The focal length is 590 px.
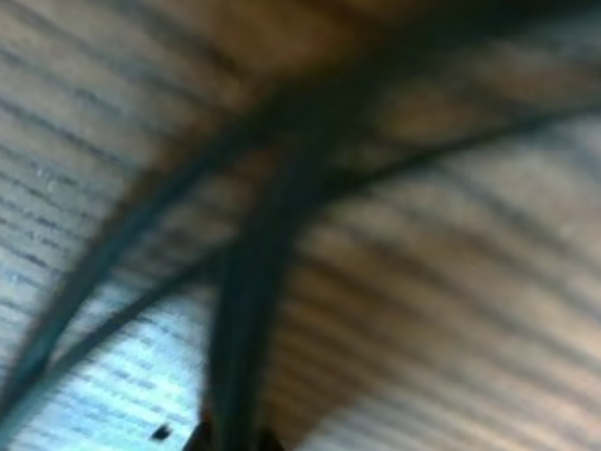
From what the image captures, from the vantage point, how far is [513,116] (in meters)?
0.068

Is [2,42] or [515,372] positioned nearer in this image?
[2,42]

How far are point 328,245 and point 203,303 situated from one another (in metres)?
0.019

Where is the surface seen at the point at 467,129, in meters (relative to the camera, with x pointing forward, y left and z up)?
(0.069, -0.019, 0.011)

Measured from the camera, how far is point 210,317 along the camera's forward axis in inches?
3.20

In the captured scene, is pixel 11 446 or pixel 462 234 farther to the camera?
pixel 11 446

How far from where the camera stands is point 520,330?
8.3 centimetres

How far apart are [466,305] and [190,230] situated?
38mm

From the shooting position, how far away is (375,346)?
0.084 meters

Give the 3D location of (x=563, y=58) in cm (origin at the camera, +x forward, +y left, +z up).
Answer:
(6.5, -2.7, 1.7)

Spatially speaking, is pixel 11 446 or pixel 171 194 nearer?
pixel 171 194

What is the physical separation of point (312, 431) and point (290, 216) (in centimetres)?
3.9

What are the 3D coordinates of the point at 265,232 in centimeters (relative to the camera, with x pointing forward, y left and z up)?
(7.5, 0.5, -0.1)

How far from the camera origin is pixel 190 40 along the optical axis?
6.4 cm

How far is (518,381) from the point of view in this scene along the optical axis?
0.087 meters

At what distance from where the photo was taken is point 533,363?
86mm

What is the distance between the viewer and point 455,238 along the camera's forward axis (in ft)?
0.248

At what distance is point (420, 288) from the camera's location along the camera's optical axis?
0.261ft

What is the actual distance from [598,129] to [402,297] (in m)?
0.030
